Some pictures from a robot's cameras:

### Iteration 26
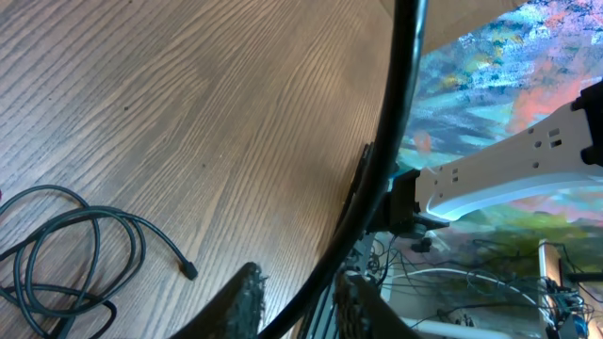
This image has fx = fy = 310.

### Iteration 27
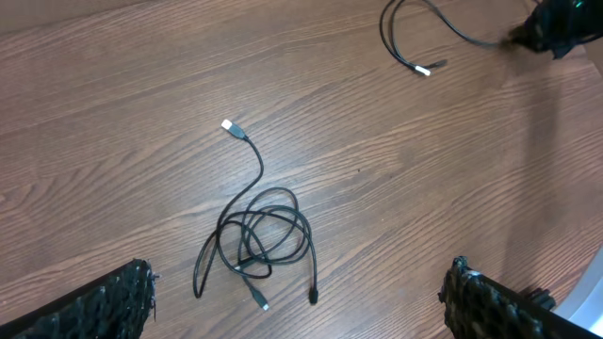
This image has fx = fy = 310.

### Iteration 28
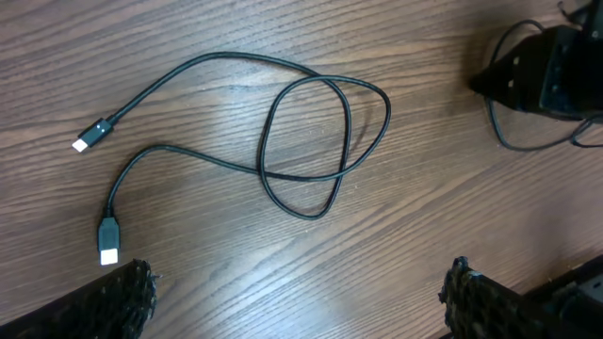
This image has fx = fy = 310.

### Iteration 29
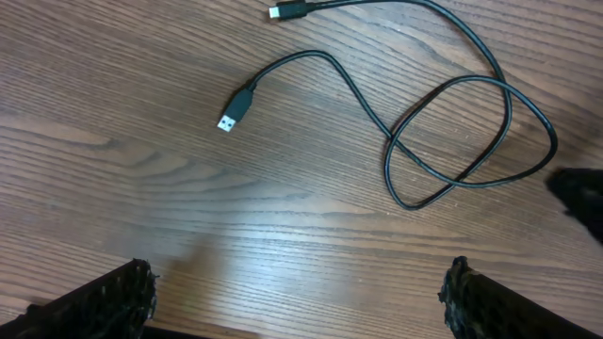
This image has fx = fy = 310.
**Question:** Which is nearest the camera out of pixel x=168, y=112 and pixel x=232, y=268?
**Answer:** Pixel x=168, y=112.

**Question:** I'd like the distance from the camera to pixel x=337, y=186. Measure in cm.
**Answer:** 29.2 cm.

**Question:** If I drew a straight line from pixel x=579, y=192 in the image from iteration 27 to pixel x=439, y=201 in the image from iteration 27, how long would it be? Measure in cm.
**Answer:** 31.1 cm.

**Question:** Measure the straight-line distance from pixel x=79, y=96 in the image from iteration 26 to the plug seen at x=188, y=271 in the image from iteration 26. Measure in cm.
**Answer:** 22.3 cm.

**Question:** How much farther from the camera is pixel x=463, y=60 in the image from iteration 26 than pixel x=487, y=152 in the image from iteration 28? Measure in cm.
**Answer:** 46.6 cm.

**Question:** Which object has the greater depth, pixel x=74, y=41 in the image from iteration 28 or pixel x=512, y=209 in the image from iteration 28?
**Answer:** Pixel x=512, y=209 in the image from iteration 28.

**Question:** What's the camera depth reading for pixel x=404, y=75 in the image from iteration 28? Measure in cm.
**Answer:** 31.9 cm.

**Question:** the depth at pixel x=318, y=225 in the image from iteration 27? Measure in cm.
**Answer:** 50.5 cm.

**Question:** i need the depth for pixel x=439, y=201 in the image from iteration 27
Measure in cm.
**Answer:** 55.0 cm.

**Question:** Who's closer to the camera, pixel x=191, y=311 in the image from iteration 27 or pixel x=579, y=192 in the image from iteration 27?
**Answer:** Pixel x=191, y=311 in the image from iteration 27.

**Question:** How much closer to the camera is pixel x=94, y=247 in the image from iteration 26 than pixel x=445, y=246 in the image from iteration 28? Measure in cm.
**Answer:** 7.1 cm.

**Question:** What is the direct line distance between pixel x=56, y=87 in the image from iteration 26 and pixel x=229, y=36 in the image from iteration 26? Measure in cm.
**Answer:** 23.7 cm.

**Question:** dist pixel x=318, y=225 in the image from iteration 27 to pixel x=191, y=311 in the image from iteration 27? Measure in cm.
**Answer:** 23.0 cm.

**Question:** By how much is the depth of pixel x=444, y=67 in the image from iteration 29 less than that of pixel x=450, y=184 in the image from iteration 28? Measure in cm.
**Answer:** 10.1 cm.

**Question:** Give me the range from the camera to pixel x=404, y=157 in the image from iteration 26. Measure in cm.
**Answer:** 122.4 cm.

